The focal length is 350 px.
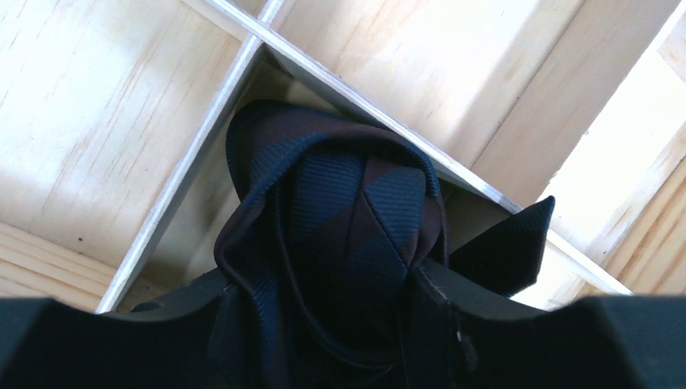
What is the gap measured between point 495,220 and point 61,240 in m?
0.167

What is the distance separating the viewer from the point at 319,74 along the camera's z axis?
0.095m

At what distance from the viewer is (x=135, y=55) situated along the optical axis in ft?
0.406

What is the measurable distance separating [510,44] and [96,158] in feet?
0.573

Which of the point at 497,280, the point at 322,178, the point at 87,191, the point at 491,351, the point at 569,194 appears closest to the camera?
the point at 491,351

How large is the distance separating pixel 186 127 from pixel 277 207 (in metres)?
0.066

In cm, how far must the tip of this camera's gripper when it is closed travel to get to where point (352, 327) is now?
5.3

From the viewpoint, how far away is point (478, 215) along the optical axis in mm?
135

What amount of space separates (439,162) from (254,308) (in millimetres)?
70

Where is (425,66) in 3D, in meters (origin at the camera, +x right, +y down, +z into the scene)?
(0.036, -0.055, 0.145)

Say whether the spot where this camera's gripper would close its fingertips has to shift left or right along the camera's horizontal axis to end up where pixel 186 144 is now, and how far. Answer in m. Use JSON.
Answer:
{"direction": "left", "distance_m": 0.057}

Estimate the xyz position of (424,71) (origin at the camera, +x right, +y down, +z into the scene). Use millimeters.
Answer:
(36, -53, 146)

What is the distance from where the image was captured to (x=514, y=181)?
0.137 m

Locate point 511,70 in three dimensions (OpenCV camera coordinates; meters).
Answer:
(0.076, -0.057, 0.153)

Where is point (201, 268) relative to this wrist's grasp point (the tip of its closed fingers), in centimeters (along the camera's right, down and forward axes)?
(-5.7, 1.2, 0.3)

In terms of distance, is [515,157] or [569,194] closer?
[515,157]

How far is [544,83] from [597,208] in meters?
0.087

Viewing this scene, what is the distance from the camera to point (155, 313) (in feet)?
0.213

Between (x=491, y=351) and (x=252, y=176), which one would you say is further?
(x=252, y=176)

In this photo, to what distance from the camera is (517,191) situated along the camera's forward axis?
5.26 inches

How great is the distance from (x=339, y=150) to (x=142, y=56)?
8.5cm

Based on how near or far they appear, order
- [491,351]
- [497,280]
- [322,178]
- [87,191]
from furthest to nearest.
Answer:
[87,191], [497,280], [322,178], [491,351]

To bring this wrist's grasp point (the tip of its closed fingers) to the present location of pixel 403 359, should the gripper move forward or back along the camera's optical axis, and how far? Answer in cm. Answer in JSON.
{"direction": "back", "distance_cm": 4.0}

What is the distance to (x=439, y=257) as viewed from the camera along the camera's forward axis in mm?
109

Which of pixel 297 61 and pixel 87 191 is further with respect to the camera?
pixel 87 191

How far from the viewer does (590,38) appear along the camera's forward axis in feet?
0.434

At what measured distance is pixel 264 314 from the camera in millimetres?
93
